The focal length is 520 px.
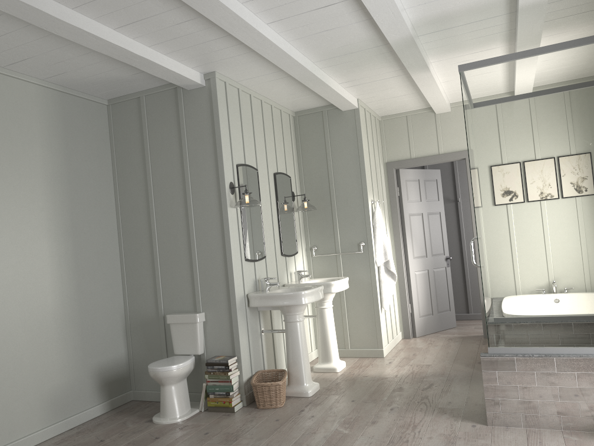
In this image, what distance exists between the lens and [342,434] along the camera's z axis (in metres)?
3.46

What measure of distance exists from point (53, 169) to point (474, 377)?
12.9 feet

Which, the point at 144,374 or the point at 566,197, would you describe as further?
the point at 144,374

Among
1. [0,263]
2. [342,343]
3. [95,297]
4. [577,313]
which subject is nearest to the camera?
[577,313]

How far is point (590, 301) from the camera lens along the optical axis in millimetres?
3274

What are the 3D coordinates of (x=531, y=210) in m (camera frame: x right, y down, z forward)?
(1.47, -0.08, 3.39)

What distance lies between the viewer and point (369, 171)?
5868 mm

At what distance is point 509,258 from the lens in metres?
3.44

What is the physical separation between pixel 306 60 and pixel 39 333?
2.98 meters

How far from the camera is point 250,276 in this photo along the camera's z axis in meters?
4.56

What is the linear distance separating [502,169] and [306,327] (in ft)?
9.61

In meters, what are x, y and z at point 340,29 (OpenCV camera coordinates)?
(0.31, -1.38, 3.77)

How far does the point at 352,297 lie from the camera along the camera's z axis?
226 inches

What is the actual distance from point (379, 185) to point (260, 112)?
1828 millimetres

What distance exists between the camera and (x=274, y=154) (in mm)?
5352

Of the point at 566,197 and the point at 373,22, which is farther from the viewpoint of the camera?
the point at 373,22

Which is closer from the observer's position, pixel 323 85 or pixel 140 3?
pixel 140 3

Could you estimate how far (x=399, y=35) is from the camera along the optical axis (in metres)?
3.78

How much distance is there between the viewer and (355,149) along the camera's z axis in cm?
572

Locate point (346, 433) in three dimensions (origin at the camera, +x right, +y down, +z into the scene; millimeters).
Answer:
(324, 1399, 3464)

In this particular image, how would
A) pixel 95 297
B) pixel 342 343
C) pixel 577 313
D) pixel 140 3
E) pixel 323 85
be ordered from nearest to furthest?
pixel 140 3 → pixel 577 313 → pixel 95 297 → pixel 323 85 → pixel 342 343

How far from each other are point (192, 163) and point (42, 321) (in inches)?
68.4

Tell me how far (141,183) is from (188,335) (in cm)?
143
